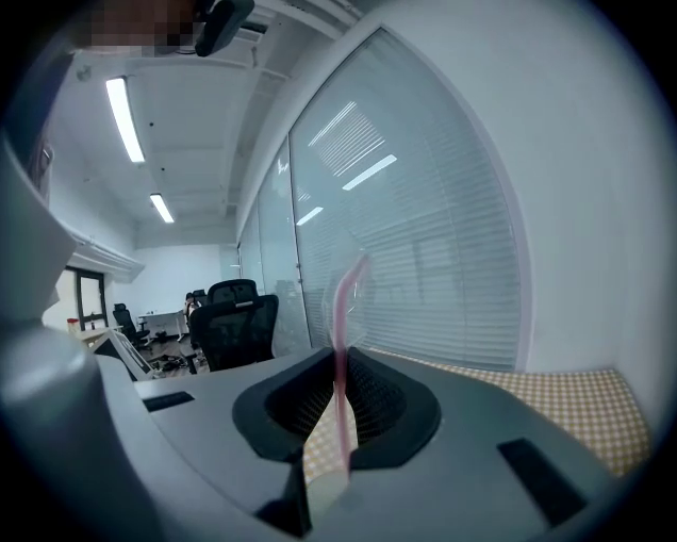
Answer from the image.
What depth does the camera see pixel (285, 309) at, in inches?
Somewhere near 53.7in.

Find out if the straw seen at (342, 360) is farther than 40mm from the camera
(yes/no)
Yes

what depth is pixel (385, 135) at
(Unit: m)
Pixel (385, 135) sits about 0.492m away.

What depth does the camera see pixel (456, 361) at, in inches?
Somewhere near 15.1in.

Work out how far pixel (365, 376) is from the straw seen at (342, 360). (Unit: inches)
I'd say 1.0in.

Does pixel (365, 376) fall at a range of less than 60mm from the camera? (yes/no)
No

